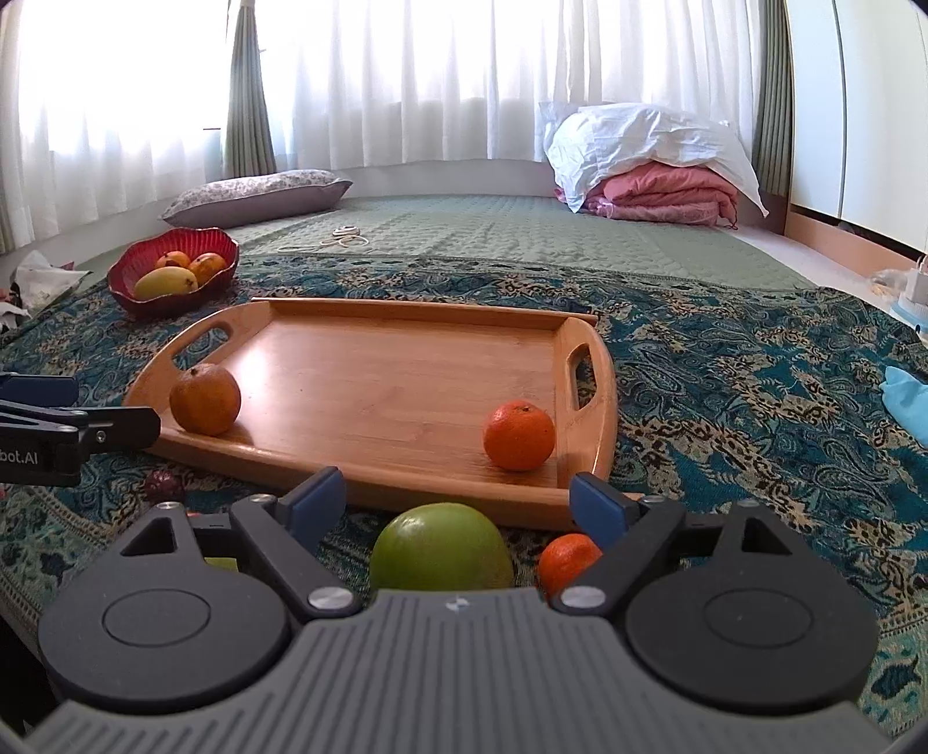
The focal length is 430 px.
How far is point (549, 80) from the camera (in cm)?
135.5
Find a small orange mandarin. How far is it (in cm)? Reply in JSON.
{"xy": [564, 560], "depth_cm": 15.8}
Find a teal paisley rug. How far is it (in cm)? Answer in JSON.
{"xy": [725, 370], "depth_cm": 35.3}
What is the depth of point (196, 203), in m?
1.168
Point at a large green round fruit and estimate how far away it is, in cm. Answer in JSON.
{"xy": [441, 548], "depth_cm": 14.8}
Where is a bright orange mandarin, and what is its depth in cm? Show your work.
Location: (518, 435)
Opposite edges: (482, 435), (555, 435)
Apparent size = 555 − 482 = 73 px
True size ≈ 4.0 cm
Depth = focal length × true size / apparent size = 430 × 4.0 / 73 = 23.6 cm
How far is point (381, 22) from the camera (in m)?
1.311
